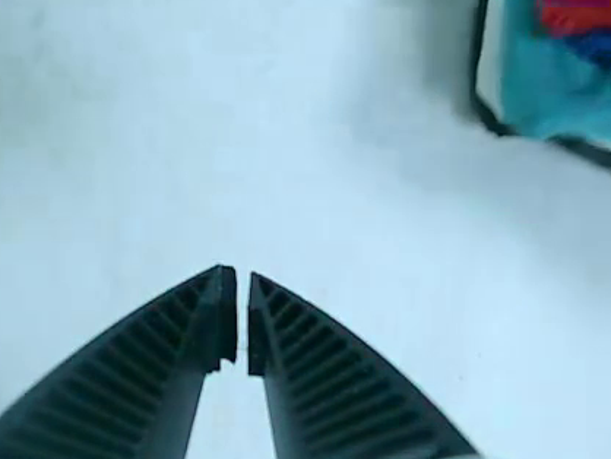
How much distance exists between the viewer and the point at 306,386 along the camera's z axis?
0.10 m

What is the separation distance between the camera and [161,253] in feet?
0.78

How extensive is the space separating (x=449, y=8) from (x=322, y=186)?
0.282ft

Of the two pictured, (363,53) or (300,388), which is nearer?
(300,388)

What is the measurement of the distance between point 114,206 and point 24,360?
0.203ft

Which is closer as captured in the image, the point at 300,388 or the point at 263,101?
the point at 300,388

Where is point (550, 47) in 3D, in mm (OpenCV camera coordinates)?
(76, -56, 206)

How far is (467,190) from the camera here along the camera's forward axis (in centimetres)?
25.4

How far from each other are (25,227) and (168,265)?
0.172ft

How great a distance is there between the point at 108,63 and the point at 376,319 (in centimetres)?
13.7

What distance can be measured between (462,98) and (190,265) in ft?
0.40

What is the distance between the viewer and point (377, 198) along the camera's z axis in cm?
24.9

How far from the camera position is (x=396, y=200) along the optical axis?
0.820 ft

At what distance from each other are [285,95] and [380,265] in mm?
73

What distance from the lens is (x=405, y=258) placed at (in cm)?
25.0

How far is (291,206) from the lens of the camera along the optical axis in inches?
9.64

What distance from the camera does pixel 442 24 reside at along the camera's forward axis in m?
0.26

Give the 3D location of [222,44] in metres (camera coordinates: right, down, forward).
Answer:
(-0.031, -0.069, 0.243)

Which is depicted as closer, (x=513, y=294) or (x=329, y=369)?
(x=329, y=369)

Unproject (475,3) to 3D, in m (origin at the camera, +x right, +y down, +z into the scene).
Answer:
(0.066, -0.088, 0.257)

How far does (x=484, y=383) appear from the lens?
0.25 meters
